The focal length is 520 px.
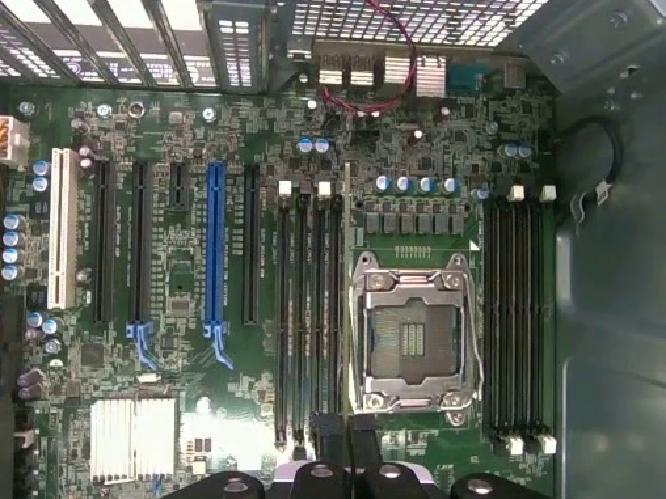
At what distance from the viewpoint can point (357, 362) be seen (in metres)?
0.299

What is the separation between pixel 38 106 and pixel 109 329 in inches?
5.12

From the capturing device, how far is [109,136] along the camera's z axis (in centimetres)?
28.4

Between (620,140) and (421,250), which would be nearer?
(620,140)

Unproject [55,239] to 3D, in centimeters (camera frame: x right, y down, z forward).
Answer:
(-14.6, -0.6, 26.6)

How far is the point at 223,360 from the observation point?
275 millimetres

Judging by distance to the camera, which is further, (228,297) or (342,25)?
(228,297)

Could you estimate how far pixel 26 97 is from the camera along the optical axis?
278 mm

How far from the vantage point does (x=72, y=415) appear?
278 mm

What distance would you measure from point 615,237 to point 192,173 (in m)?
0.231

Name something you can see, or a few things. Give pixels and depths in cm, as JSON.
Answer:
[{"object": "circuit board", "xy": [192, 259], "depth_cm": 28.9}]

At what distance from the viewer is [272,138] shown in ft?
0.974

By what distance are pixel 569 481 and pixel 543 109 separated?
22.4 cm

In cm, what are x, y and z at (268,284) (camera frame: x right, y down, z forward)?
(-3.7, 2.0, 29.4)

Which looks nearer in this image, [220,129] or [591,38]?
[591,38]

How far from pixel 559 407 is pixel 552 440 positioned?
23 millimetres

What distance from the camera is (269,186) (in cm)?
29.6

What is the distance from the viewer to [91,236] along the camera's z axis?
28.0 cm
